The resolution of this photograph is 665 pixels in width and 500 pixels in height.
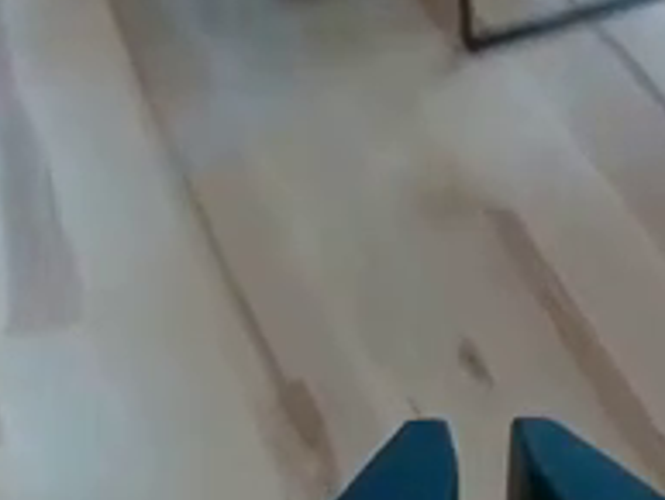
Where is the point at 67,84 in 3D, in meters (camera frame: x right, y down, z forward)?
(-0.129, -0.081, 0.561)

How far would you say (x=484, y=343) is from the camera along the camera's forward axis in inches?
16.96

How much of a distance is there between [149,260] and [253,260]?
45 mm

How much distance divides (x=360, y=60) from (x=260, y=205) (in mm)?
105

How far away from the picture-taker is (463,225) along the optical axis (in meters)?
0.472

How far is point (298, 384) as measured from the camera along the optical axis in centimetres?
42.6

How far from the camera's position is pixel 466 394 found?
416mm

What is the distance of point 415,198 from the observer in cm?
48.6

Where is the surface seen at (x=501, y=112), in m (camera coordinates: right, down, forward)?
(0.079, -0.064, 0.518)

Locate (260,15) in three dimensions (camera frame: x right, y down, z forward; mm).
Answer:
(-36, -120, 583)

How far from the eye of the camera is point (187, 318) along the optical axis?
45.4 cm

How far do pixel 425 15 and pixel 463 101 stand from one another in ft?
0.227

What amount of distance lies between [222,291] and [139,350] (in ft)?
0.137

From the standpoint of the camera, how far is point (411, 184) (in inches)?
19.39

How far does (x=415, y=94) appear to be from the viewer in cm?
53.1

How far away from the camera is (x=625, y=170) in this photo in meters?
0.485

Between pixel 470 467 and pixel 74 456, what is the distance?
5.74 inches
